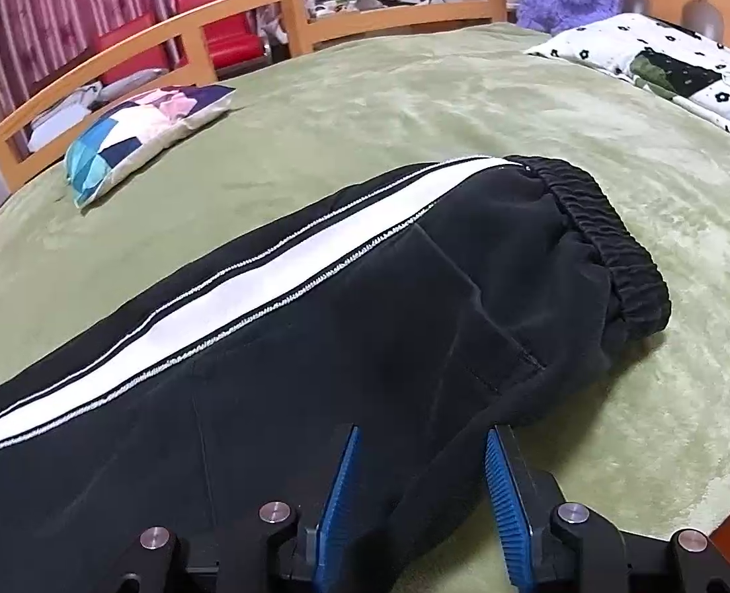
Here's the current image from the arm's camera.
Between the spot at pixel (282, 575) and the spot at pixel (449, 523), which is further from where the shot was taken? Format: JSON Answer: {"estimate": "spot at pixel (449, 523)"}
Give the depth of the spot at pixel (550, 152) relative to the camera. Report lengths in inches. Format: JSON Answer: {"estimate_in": 15}
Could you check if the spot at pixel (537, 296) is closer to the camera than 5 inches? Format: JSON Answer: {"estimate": false}
